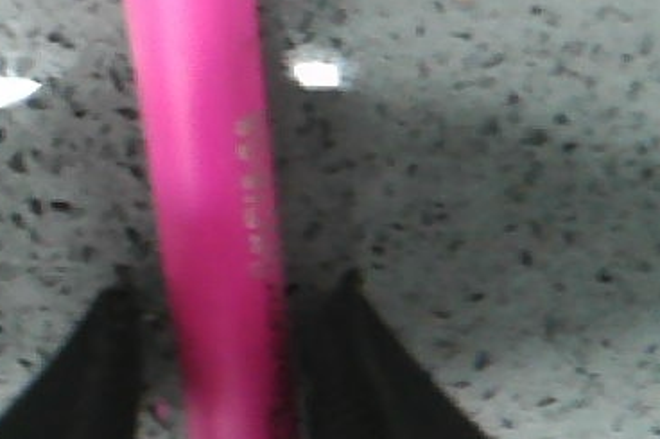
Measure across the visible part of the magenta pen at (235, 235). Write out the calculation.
Real size ≈ 1.5 cm
Edges: (160, 244), (277, 231)
Apparent size = √((277 − 160)² + (244 − 231)²) = 118 px
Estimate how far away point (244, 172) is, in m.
0.11
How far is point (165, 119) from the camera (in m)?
0.11
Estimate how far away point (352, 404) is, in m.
0.10
